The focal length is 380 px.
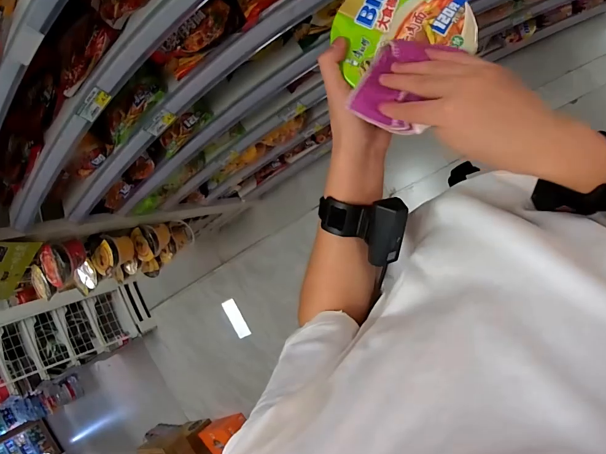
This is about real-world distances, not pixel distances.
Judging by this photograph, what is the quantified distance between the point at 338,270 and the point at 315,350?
94 mm

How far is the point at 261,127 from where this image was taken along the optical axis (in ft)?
3.07

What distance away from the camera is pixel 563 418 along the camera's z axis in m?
0.13

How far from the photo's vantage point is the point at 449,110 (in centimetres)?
27.1

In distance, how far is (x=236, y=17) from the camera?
507mm

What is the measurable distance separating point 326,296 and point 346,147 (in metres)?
0.16

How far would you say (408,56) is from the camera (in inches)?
12.01

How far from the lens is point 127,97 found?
600 mm

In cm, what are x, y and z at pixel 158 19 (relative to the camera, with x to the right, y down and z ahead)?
(-20.7, -25.4, 41.1)

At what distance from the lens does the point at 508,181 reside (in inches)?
14.57

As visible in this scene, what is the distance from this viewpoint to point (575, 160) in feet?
0.78

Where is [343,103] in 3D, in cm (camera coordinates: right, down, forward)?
(3.5, -12.0, 35.3)

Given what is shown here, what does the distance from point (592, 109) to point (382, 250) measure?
1.22m

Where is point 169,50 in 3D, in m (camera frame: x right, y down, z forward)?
(-0.224, -0.260, 0.516)

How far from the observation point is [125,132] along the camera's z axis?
2.109 feet
